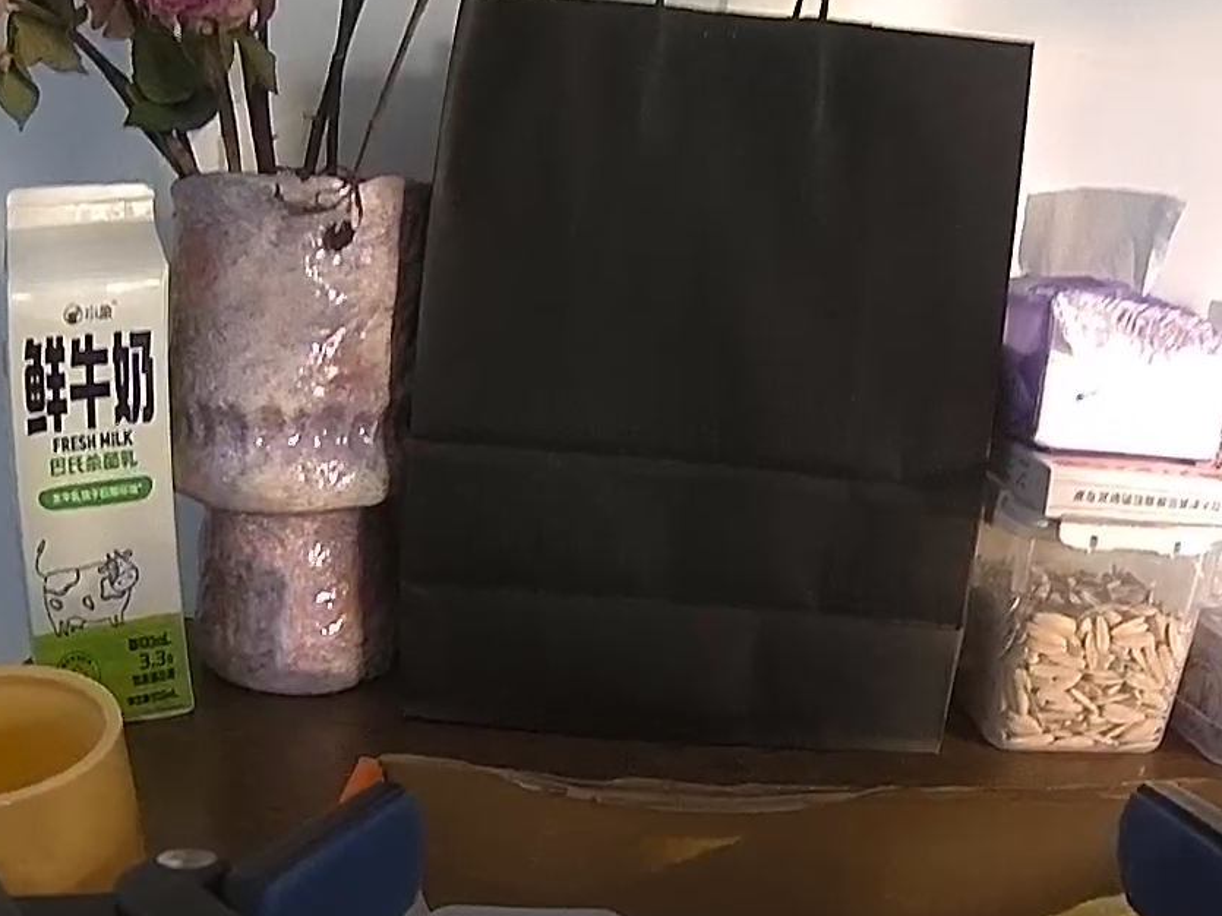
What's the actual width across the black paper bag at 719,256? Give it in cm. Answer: around 24.8 cm
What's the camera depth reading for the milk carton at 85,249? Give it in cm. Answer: around 37.5 cm
